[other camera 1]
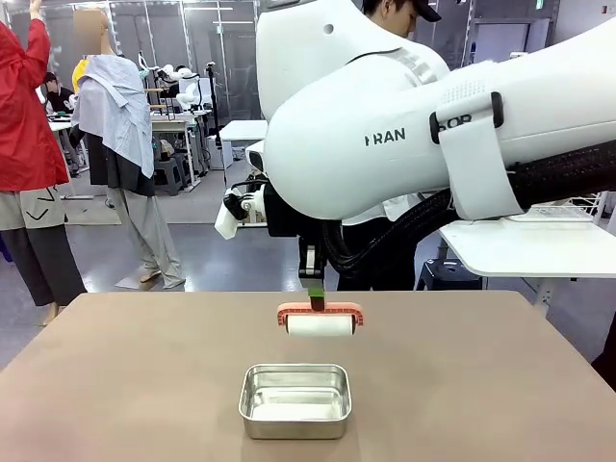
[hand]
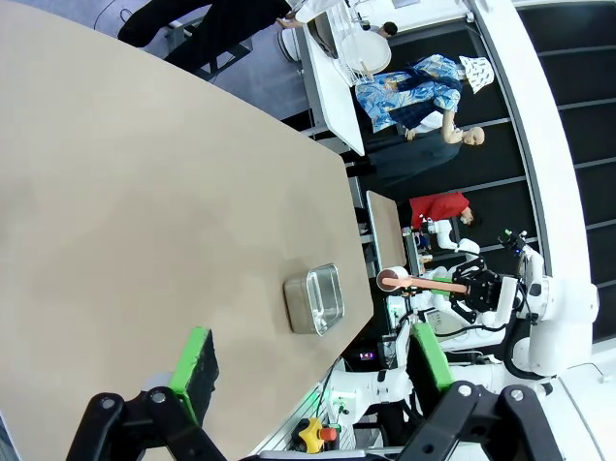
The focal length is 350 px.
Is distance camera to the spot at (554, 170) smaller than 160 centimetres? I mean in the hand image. No.
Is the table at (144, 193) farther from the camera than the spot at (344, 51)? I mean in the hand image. No.
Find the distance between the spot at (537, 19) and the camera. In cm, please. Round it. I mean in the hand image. 308 centimetres.
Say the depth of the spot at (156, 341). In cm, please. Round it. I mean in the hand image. 36 centimetres.
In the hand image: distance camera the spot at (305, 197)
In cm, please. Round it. 86 centimetres.
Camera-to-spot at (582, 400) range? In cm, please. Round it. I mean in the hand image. 249 centimetres.
